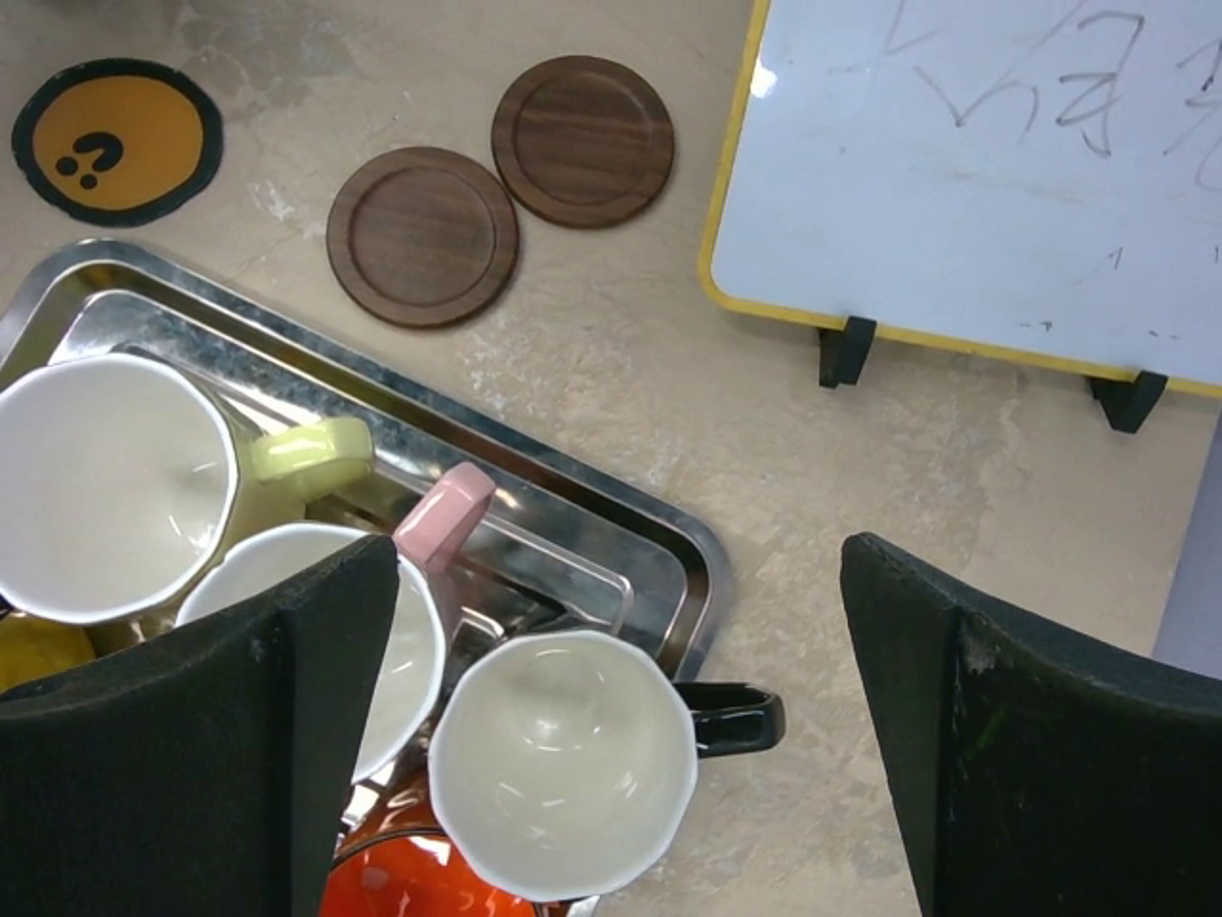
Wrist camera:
> Ignore everything else; how wide is the dark brown coaster at <583, 132>? Reply in plain English.
To fit around the dark brown coaster at <583, 132>, the fingers should spread 9 cm.
> Please report the distance between the lens and the dark brown coaster at <583, 132>. Reply in plain English.
The dark brown coaster at <583, 132> has a depth from the camera of 37 cm.
> What's the camera depth reading for the small whiteboard? Reply in plain English.
The small whiteboard is at a depth of 32 cm.
> how far away is the pinkish-white cup from the camera in this shot
Reply in plain English.
The photo places the pinkish-white cup at a depth of 25 cm.
